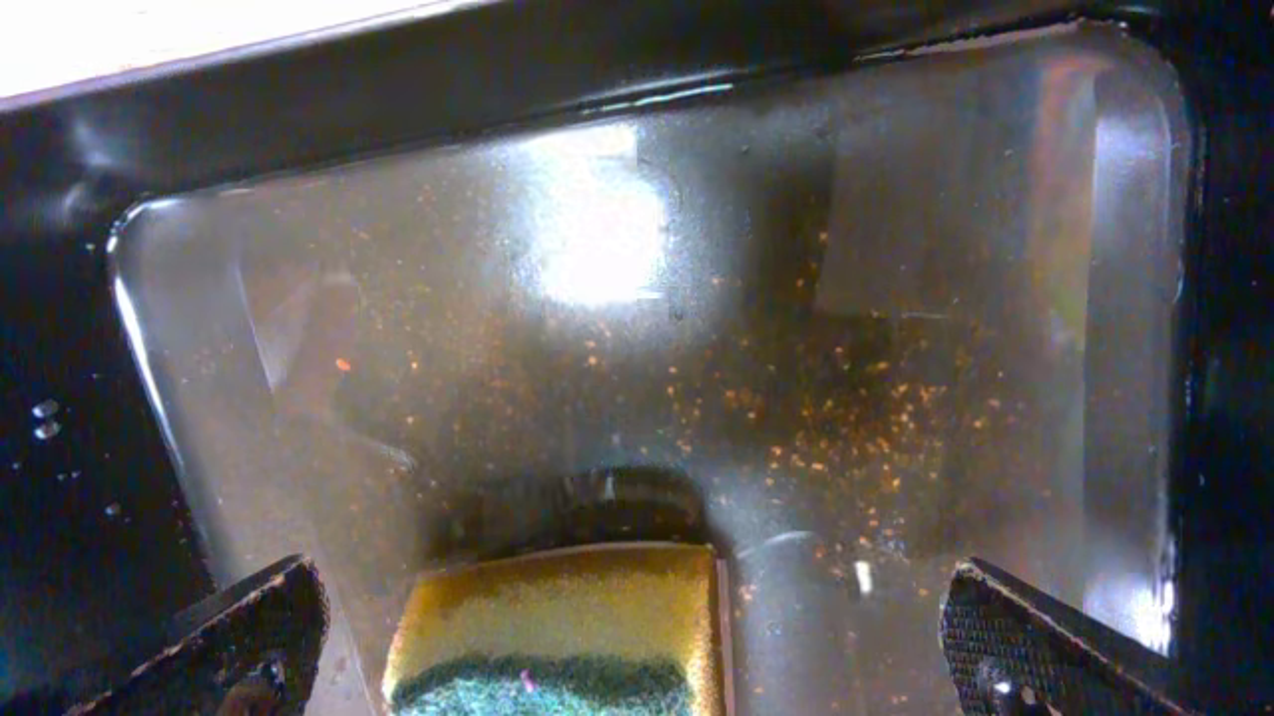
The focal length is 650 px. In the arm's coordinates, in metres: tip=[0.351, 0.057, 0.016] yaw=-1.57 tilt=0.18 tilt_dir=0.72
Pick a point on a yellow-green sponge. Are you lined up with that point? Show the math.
Yellow-green sponge: pixel (560, 635)
Going straight down, the gripper lands at: (641, 537)
Offset right in the picture ≈ -0.011 m
Offset up in the picture ≈ -0.009 m
Picture right, in the arm's axes = (cos(yaw), sin(yaw)) = (cos(-1.57), sin(-1.57)) = (0.001, -1.000)
Picture up, in the arm's axes = (-sin(yaw), cos(yaw)) = (1.000, 0.001)
Move = offset right · picture right + offset up · picture up = -0.011 · (0.001, -1.000) + (-0.009) · (1.000, 0.001) = (-0.009, 0.011) m
New position = tip + move = (0.351, 0.057) + (-0.009, 0.011) = (0.342, 0.068) m
Length of the move = √((-0.009)² + 0.011²) = 0.014 m
Lined up (within 0.02 m)? 0.014 < 0.02, so yes
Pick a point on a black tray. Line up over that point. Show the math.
Black tray: pixel (637, 299)
Going straight down, the gripper lands at: (641, 537)
Offset right in the picture ≈ -0.002 m
Offset up in the picture ≈ 0.039 m
Picture right, in the arm's axes = (cos(yaw), sin(yaw)) = (cos(-1.57), sin(-1.57)) = (0.001, -1.000)
Picture up, in the arm's axes = (-sin(yaw), cos(yaw)) = (1.000, 0.001)
Move = offset right · picture right + offset up · picture up = -0.002 · (0.001, -1.000) + 0.039 · (1.000, 0.001) = (0.039, 0.002) m
New position = tip + move = (0.351, 0.057) + (0.039, 0.002) = (0.390, 0.059) m
Length of the move = √(0.039² + 0.002²) = 0.039 m
Lined up before moving (within 0.02 m)? 0.039 ≥ 0.02, so no
